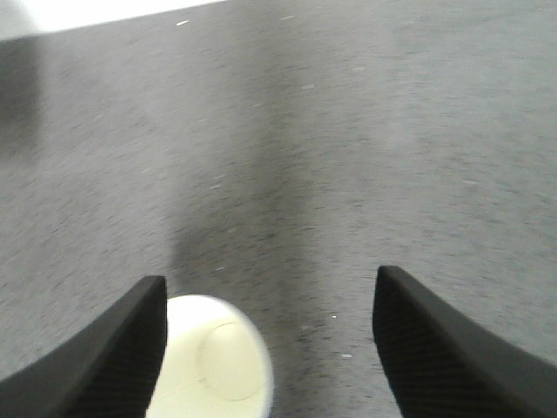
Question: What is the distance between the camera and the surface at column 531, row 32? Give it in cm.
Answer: Its depth is about 40.7cm.

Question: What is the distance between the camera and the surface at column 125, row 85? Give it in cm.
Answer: Its depth is about 45.4cm.

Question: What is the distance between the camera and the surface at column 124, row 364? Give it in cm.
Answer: Its depth is about 8.6cm.

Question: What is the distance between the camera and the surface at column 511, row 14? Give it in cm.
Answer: Its depth is about 41.6cm.

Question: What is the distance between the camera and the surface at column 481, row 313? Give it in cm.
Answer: Its depth is about 34.0cm.

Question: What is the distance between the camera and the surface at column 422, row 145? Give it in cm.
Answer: Its depth is about 38.9cm.

